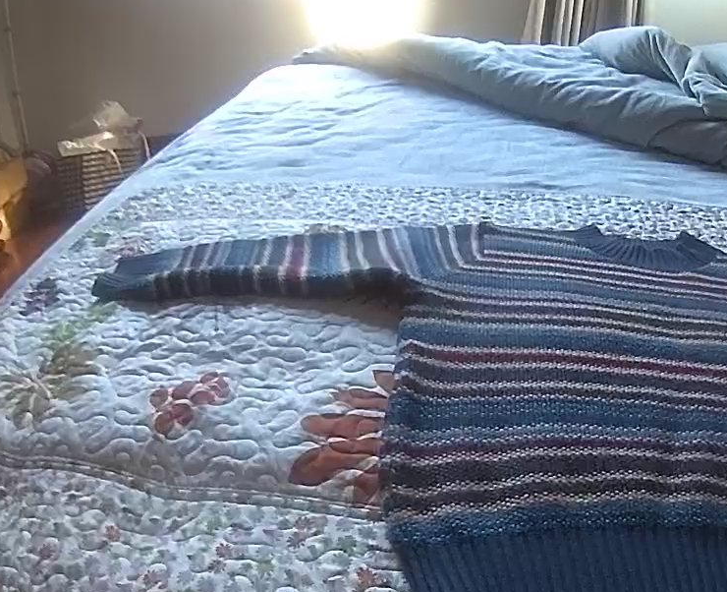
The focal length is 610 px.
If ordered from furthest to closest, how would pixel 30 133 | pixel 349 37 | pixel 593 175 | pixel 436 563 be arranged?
pixel 30 133 > pixel 349 37 > pixel 593 175 > pixel 436 563

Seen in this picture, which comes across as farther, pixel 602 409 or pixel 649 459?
pixel 602 409

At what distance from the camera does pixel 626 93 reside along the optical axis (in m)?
1.114

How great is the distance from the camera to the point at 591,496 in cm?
38.1

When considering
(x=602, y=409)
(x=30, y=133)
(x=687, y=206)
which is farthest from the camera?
(x=30, y=133)

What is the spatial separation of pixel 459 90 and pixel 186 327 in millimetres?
1054

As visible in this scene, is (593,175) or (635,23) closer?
(593,175)

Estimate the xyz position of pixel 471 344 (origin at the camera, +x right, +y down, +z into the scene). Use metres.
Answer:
(0.097, 0.044, 0.537)

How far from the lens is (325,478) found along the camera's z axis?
427 millimetres

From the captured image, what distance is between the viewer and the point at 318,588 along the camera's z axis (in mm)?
347

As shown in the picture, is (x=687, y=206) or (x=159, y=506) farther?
(x=687, y=206)

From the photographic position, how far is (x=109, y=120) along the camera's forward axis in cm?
230.0

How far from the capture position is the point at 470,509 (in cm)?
38.5

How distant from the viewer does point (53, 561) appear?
0.377 metres

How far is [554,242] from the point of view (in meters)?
0.724

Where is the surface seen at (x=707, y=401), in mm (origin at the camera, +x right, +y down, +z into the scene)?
(288, 80, 443)

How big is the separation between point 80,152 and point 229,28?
0.739 m

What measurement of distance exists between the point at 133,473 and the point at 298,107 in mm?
1088

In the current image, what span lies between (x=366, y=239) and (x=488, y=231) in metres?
0.152

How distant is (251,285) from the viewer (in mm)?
650

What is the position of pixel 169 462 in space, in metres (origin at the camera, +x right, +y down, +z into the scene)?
(-0.160, 0.124, 0.457)

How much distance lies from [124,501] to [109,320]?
278 mm

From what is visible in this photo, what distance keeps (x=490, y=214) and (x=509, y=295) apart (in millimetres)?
261
